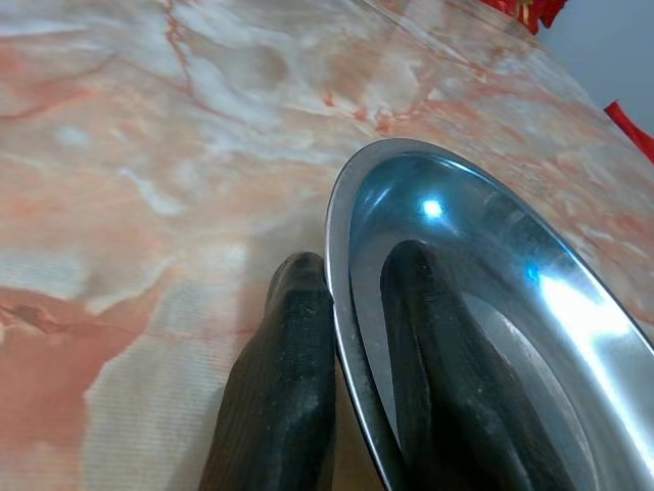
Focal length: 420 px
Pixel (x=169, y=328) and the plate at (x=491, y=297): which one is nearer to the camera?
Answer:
Going with pixel (x=169, y=328).
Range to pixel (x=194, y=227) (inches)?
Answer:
I'd say 6.3 in.
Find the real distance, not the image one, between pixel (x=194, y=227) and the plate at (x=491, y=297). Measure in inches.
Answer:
They're about 5.3 in apart.
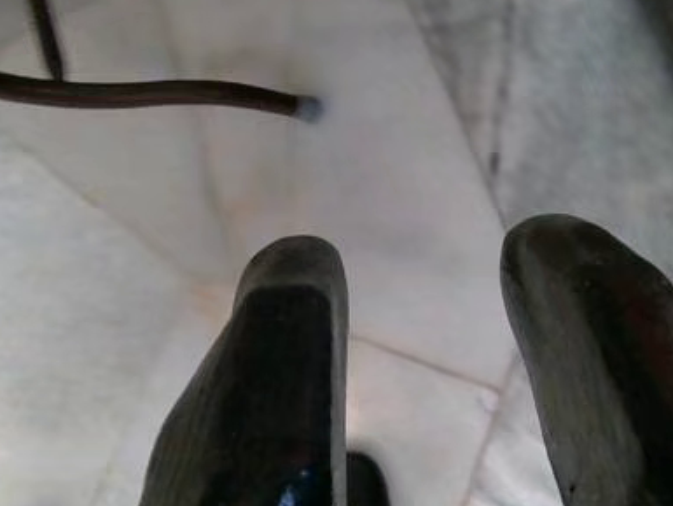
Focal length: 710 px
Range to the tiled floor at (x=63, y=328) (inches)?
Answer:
I'd say 26.5 in.
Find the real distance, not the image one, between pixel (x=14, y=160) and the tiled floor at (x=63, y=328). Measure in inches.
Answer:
They're about 7.1 in apart.
